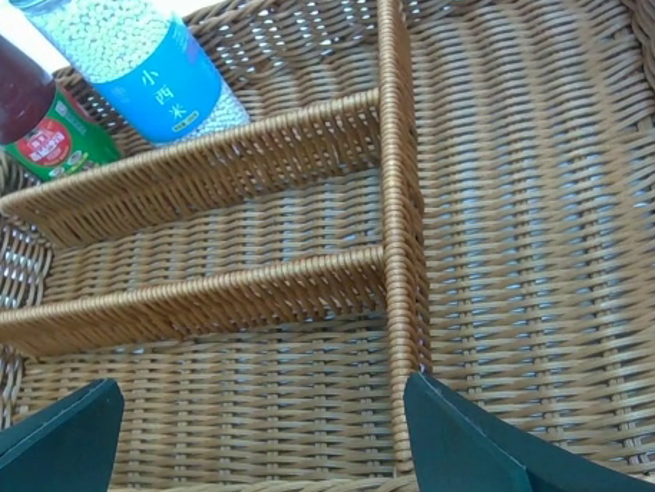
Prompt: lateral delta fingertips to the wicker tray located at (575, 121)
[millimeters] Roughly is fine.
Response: right 146 millimetres

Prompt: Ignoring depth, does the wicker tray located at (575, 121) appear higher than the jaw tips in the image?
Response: yes

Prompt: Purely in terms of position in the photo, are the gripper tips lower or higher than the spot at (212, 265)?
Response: lower

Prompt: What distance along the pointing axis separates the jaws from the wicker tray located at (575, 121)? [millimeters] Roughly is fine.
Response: 158 millimetres

